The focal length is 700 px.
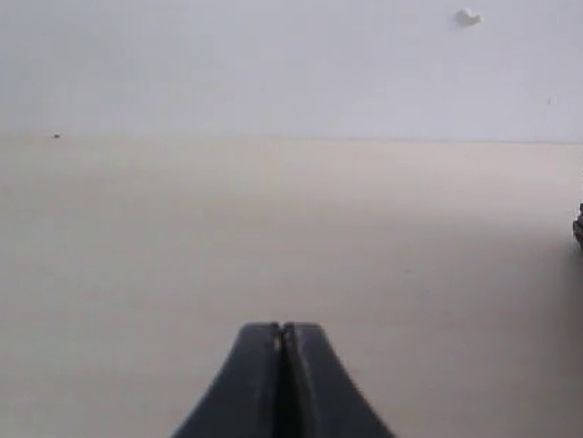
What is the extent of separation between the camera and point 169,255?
1.686 ft

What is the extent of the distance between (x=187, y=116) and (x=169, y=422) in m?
0.38

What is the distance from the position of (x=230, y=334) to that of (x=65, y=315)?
0.11 metres

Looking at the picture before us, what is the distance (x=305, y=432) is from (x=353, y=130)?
62.3 centimetres

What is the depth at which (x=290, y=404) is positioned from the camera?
0.320ft

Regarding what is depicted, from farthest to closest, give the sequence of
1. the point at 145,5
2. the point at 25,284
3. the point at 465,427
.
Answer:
the point at 145,5
the point at 25,284
the point at 465,427

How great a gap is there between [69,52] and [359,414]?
2.097 feet

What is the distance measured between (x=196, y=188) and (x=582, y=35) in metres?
0.38

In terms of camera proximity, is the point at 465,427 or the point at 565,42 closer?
the point at 465,427

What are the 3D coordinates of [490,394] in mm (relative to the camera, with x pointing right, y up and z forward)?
(109, -95, 394)

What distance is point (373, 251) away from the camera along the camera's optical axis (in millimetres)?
519

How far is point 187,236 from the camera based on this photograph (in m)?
0.54

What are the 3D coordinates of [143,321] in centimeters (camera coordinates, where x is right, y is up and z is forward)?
(-9.4, -6.5, 44.9)

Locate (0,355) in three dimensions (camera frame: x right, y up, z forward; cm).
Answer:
(-17.3, -8.1, 42.1)

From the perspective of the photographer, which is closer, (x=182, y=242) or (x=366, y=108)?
(x=182, y=242)

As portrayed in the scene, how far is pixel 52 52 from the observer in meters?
0.66

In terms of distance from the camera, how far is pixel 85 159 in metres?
0.66

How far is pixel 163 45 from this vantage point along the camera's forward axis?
25.74 inches

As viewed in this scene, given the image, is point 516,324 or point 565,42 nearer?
point 516,324

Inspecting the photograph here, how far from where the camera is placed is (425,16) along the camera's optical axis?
0.64m

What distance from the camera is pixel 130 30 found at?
64.7 centimetres

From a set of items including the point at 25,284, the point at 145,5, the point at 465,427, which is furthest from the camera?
the point at 145,5

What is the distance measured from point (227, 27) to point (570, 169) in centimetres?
33.6
